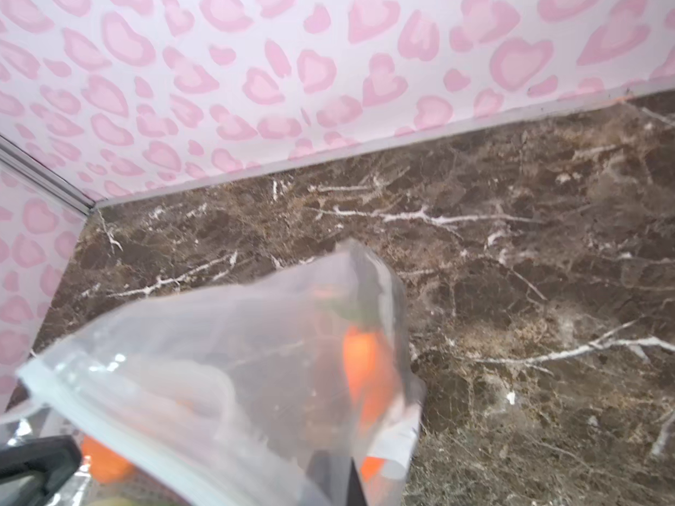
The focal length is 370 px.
<question>I want the depth gap: how far behind the spot at pixel (532, 264) is the spot at pixel (405, 78), in centimeters?</question>
<answer>10.1</answer>
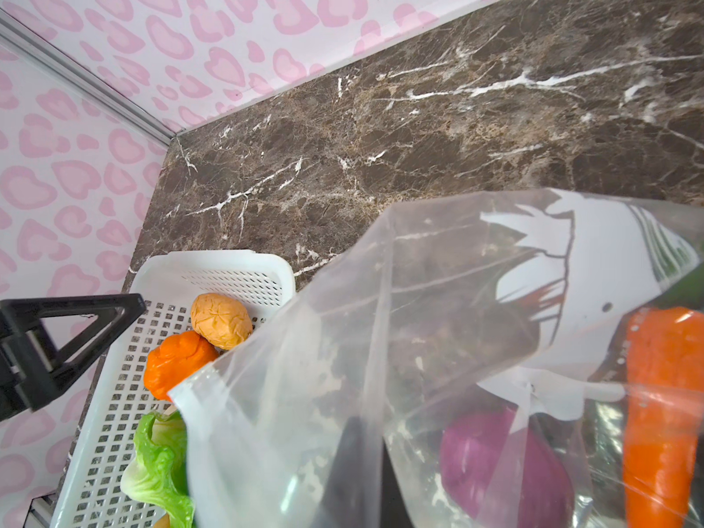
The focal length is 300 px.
<question>I want the depth gap: how far behind the spot at pixel (646, 28) is the spot at pixel (255, 115), in centimeters?</question>
<answer>29.4</answer>
